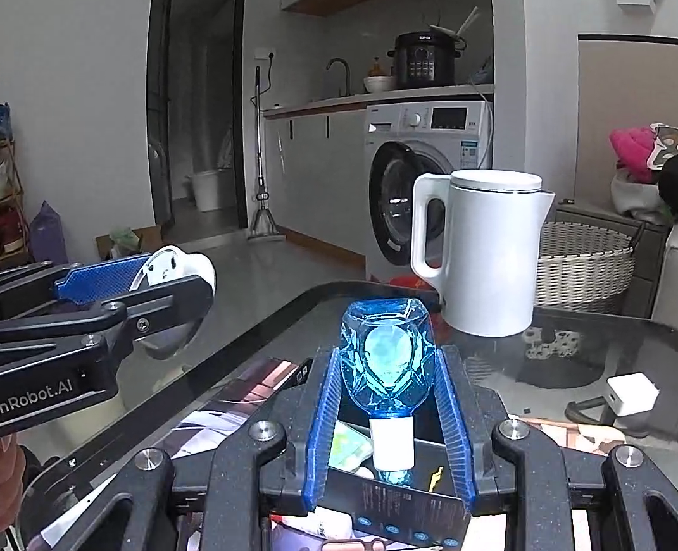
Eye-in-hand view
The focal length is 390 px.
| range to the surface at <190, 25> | 2804 millimeters |
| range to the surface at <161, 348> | 165 millimeters |
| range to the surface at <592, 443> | 297 millimeters |
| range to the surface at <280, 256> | 2355 millimeters |
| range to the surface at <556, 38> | 1094 millimeters |
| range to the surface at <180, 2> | 2596 millimeters |
